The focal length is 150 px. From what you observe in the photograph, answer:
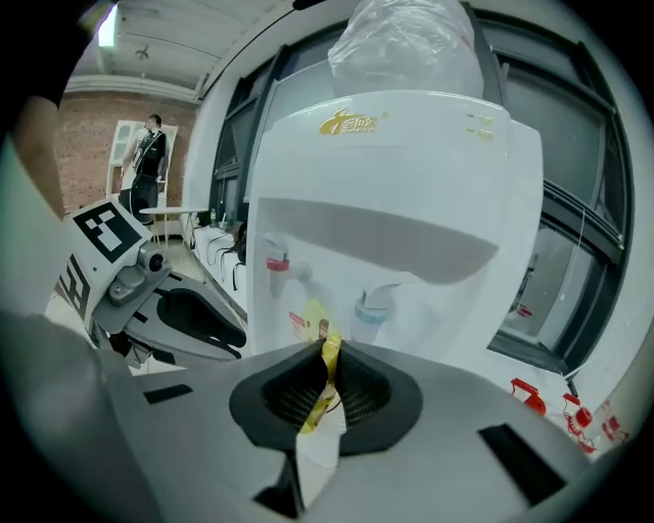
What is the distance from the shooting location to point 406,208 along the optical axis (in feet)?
0.324

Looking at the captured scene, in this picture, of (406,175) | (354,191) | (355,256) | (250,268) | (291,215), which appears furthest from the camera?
(250,268)

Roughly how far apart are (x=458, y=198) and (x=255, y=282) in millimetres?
261

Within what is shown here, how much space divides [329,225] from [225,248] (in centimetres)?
125.0

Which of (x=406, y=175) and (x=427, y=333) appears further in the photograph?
(x=427, y=333)

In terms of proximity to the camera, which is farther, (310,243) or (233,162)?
(233,162)

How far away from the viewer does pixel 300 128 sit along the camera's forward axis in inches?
5.26

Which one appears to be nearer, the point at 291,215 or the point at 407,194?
the point at 407,194

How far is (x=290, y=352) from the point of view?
0.268ft

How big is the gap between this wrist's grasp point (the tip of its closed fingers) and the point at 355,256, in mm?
81

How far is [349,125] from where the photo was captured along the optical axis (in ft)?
0.346

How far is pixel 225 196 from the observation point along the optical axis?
1792 mm

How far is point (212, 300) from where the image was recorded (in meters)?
0.162

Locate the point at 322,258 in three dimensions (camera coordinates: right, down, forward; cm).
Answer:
(-0.8, -0.5, 17.6)

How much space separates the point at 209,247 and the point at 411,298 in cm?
150.7

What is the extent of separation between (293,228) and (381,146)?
5.11 inches

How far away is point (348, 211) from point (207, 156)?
106.98 inches

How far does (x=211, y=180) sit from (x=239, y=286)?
1.970m

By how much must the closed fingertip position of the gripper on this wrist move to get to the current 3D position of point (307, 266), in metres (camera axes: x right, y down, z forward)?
(-0.021, -0.050, 0.086)

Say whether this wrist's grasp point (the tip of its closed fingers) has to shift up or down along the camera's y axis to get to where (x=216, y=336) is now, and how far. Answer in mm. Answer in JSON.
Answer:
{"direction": "down", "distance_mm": 39}

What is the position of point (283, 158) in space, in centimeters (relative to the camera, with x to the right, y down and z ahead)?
(-5.3, -12.0, 15.4)

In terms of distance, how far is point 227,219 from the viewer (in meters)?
1.621

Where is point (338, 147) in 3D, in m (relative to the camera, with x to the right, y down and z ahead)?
(0.008, -0.100, 0.115)

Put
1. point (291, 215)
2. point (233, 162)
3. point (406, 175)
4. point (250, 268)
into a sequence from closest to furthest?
point (406, 175) → point (291, 215) → point (250, 268) → point (233, 162)

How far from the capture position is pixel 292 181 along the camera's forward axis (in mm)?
152

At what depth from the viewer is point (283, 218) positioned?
185 millimetres

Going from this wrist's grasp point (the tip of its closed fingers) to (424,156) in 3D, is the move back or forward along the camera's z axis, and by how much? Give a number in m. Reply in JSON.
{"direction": "back", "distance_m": 0.023}
